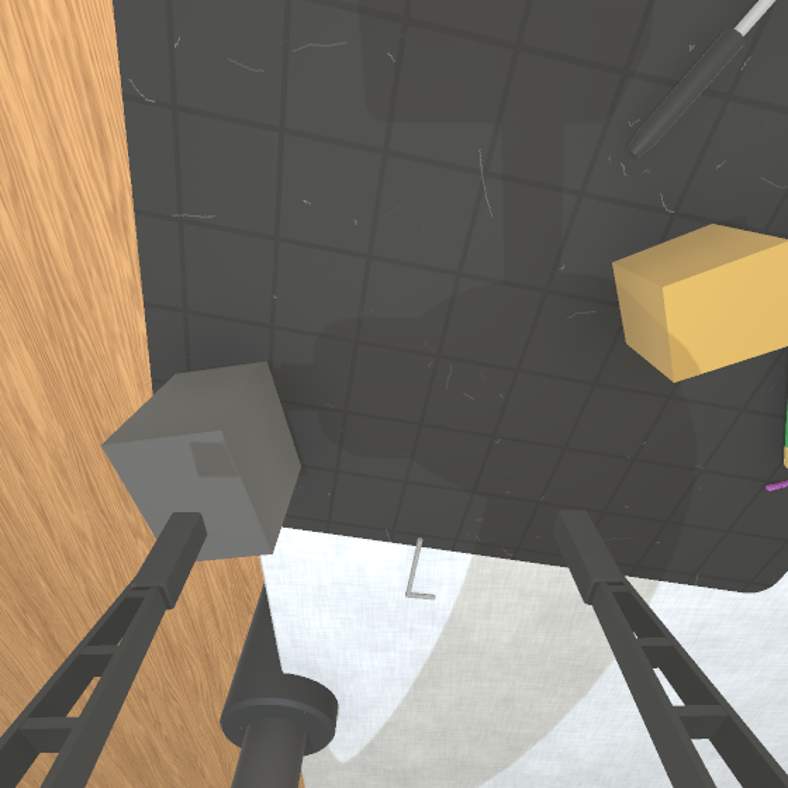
**What is the Euclidean distance from the gripper fingertips to the cube located at [705, 300]?**
13.0 cm

**Straight-line distance, gripper fingertips to the hex key located at [412, 574]?**
16.3 cm

**How much distance separates the camera from the box located at [211, 458]?**
15.3 cm

**how far in front of the tool tip is the spot at [632, 221], along the approach**
8.9 cm

**How far up or down in the gripper frame must the TCP shift to be aligned with the spot at [632, 221]?**
up 6.8 cm

**left/right distance from the fingertips to the box located at [211, 458]**
left 6.1 cm

**For the next grasp on the spot at [632, 221], shift left or shift right?**
right

**Move the end effector until it points at the spot at [743, 237] — how far in each direction, sideways and vertical?**
right 12.7 cm and up 6.6 cm

